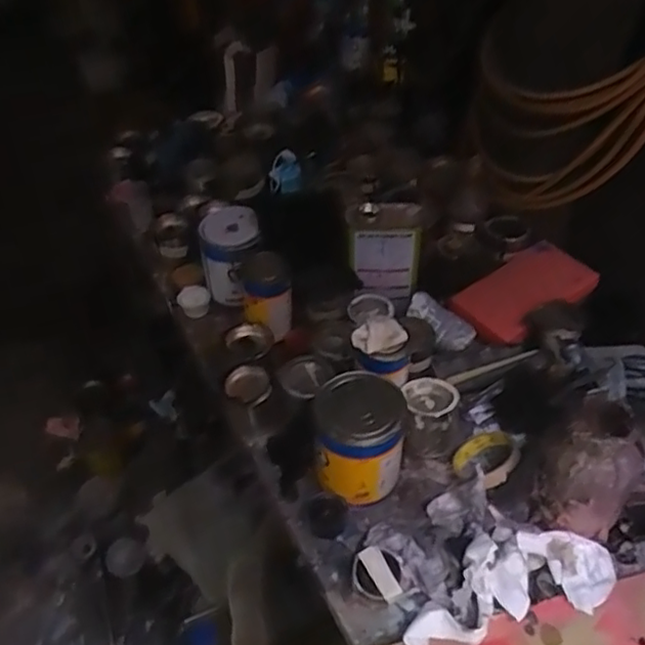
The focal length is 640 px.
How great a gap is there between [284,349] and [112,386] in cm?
88.4

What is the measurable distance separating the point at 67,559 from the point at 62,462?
30.6 centimetres

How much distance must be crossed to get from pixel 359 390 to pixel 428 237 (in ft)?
1.197

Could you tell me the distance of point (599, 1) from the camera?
1005 mm

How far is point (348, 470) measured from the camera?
0.717 metres

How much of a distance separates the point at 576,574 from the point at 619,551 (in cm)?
7.1

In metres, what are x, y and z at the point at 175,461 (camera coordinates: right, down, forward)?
(-0.361, 0.340, 1.564)

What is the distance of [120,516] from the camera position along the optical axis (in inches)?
55.17

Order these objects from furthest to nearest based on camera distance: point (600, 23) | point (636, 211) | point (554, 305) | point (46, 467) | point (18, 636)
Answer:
point (46, 467), point (18, 636), point (636, 211), point (600, 23), point (554, 305)

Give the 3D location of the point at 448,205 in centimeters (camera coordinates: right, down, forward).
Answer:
(19.7, -18.2, 99.1)

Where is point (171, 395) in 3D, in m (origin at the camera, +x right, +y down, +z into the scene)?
(-0.371, 0.180, 1.565)

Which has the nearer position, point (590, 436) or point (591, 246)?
point (590, 436)

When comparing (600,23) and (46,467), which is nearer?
(600,23)

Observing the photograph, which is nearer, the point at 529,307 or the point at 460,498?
the point at 460,498

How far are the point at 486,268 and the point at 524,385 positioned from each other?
9.62 inches

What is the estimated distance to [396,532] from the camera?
2.333 ft

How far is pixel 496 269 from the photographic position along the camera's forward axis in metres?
1.000

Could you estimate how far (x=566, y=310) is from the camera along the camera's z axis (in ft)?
2.959

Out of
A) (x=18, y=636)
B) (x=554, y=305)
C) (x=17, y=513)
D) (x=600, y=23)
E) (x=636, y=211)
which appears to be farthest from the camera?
(x=17, y=513)

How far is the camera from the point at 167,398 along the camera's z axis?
61.96 inches

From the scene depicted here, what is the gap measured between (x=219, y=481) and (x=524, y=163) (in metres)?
0.913

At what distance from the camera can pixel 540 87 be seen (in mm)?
1131

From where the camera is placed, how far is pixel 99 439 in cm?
162.3
